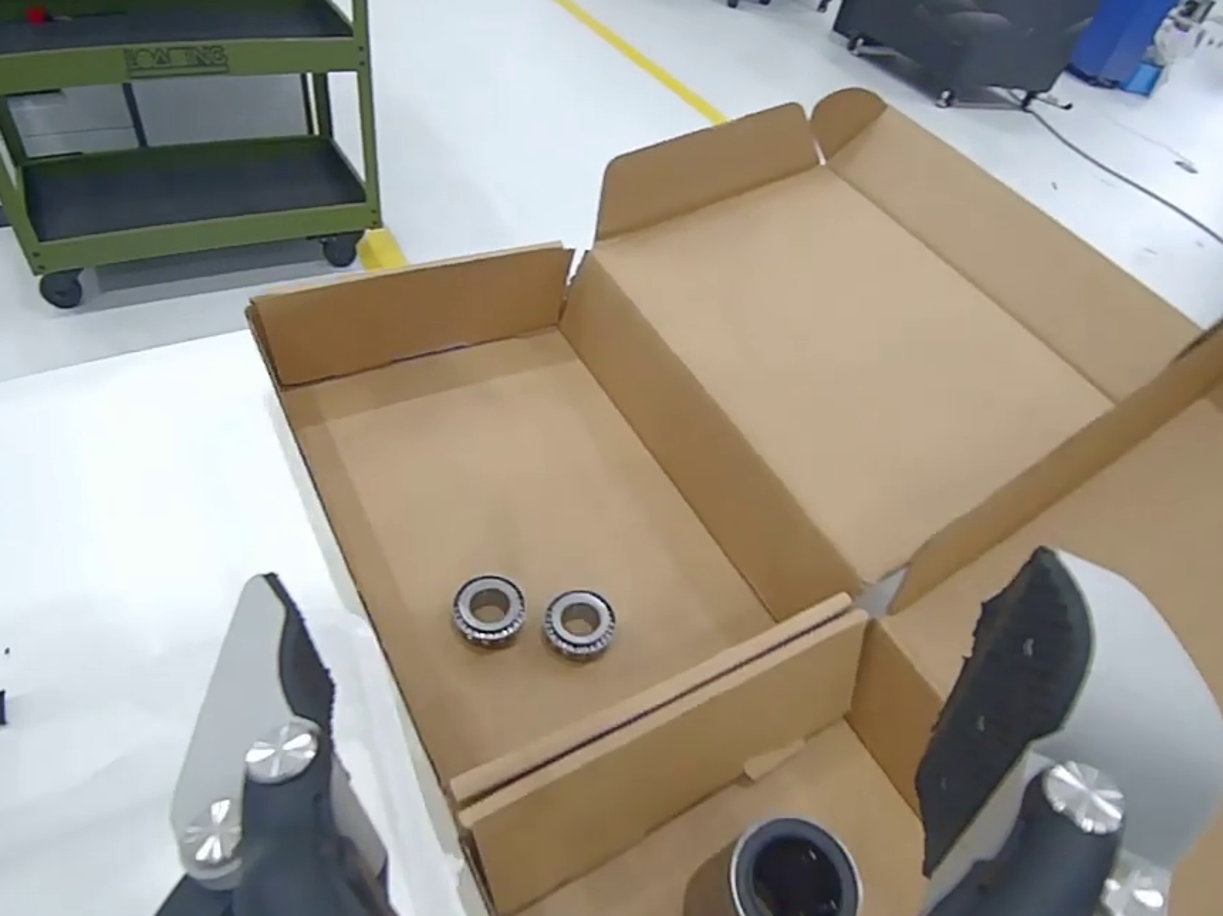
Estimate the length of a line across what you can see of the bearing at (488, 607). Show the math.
True size ~ 3.9 cm
Edges: (488, 575), (488, 648)
Size in pixels = 648 - 575 = 73 px
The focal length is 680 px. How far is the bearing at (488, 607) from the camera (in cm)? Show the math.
Distance = focal length * true size / size in pixels = 680 * 3.9 / 73 = 36.3 cm
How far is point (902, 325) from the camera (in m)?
0.430
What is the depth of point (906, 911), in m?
0.309
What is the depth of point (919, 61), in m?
2.820
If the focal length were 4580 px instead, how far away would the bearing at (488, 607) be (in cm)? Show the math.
Distance = focal length * true size / size in pixels = 4580 * 3.9 / 73 = 244.7 cm
